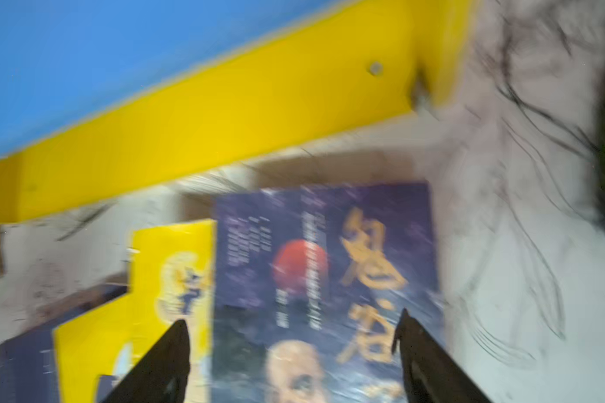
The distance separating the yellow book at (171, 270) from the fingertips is 6.3 inches.
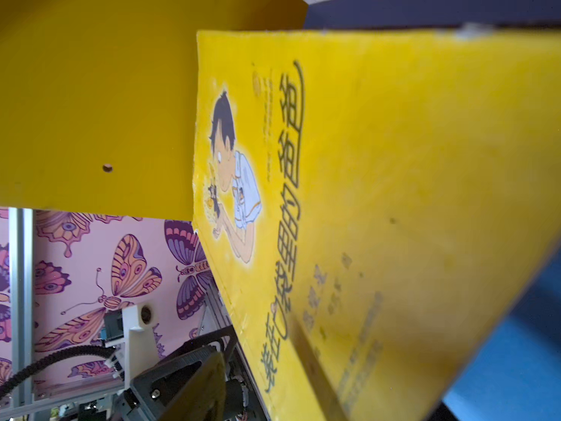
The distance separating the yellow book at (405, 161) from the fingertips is 3.1 inches.
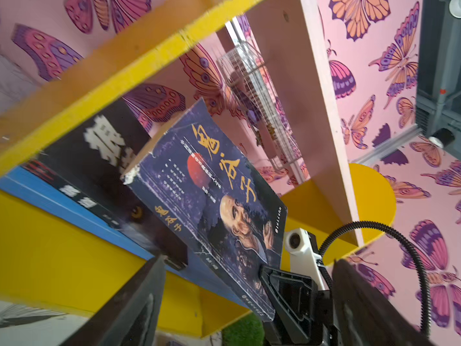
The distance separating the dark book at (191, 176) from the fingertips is 4.6 inches.
